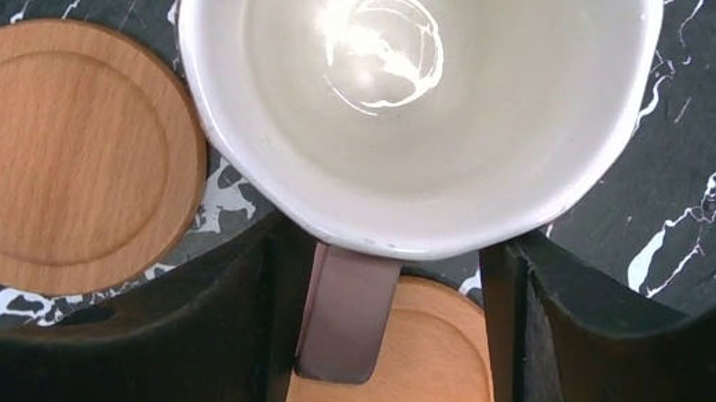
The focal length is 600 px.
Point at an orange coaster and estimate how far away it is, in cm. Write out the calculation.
Position in the image: (55, 152)
Edge pixels: (10, 26), (98, 287)
Size in pixels = sqrt((98 - 10)^2 + (287 - 26)^2) = 275 px
Physical size: about 8.8 cm
Distance from the camera = focal length * physical size / size in pixels = 600 * 8.8 / 275 = 19.2 cm
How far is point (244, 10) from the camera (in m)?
0.098
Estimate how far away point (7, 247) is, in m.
0.191
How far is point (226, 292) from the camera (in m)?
0.085
